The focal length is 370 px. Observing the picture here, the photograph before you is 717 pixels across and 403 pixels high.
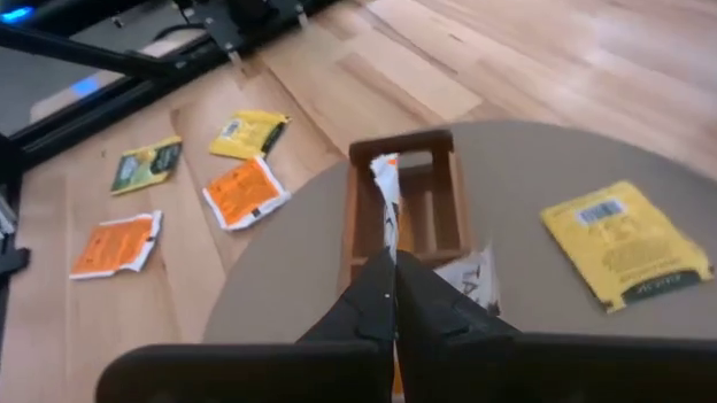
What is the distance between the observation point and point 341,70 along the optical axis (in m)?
0.43

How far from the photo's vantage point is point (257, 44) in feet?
1.65

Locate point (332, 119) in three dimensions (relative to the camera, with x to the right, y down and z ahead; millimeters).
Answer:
(-27, -83, 380)

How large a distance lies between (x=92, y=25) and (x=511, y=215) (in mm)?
866

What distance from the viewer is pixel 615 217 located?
23.8cm

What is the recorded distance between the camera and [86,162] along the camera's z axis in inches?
17.54

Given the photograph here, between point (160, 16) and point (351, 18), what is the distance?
0.41 m

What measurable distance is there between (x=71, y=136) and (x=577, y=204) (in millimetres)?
567

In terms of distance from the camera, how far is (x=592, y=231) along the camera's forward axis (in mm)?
237

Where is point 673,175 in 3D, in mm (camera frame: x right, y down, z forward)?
(214, -18, 253)

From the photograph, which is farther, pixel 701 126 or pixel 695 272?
pixel 701 126

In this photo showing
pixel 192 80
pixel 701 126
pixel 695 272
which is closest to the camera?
pixel 695 272

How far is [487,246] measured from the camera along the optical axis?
0.26 meters

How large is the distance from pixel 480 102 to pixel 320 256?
0.20 metres

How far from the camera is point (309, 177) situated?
0.34 meters

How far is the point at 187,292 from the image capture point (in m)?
0.29

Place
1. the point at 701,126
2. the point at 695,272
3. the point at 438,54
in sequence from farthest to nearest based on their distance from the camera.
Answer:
the point at 438,54 > the point at 701,126 > the point at 695,272

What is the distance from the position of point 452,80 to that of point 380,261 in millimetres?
318

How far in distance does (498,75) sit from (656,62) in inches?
5.02

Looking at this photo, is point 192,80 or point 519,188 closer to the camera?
point 519,188

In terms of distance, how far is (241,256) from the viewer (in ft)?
0.99

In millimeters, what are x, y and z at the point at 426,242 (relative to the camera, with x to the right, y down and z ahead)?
(47, 29, 259)

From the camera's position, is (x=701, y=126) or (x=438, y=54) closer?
(x=701, y=126)
